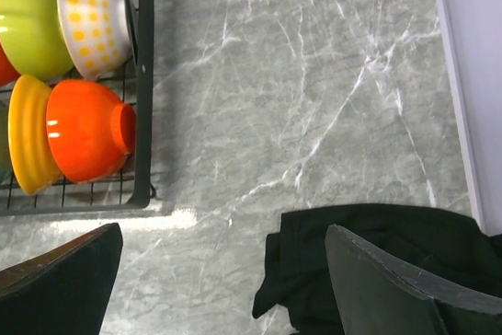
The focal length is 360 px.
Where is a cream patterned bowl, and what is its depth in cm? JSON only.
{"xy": [91, 5], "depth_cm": 35.6}
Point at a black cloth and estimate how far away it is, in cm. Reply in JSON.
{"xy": [442, 242], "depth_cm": 36.0}
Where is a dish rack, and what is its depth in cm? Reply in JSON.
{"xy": [119, 193], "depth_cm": 43.9}
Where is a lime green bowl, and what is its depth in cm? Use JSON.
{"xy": [23, 5], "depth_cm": 37.0}
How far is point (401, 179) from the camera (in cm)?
39.8
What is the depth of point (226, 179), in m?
0.424
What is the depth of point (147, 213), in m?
0.430
